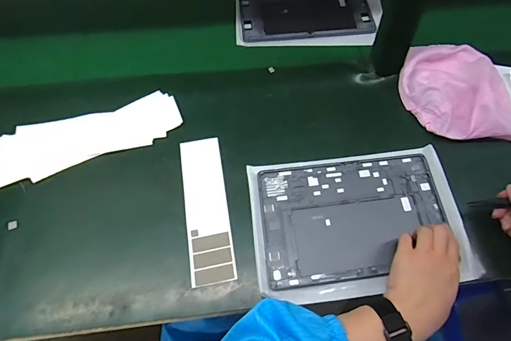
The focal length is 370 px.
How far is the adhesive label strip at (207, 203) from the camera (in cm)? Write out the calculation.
Edges: (195, 140), (215, 284)
Real size ~ 20.6 cm
Size in pixels = sqrt((215 - 195)**2 + (284 - 140)**2) = 145 px
Depth = focal length * real size / size in pixels = 370 * 20.6 / 145 = 52.6 cm
